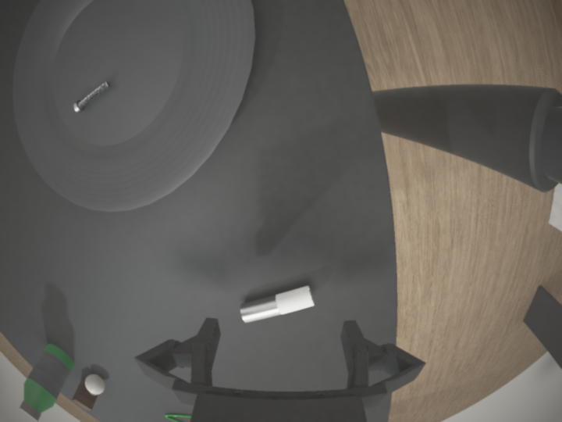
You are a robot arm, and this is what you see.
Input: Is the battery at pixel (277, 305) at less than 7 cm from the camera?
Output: no
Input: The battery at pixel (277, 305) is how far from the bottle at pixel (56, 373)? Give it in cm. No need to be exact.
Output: around 33 cm
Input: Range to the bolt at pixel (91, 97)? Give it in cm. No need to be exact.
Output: around 10 cm
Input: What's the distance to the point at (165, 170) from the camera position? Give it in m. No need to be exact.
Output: around 0.12 m
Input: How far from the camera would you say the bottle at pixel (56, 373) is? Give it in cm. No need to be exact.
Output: around 19 cm
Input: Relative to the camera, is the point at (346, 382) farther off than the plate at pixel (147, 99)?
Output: yes
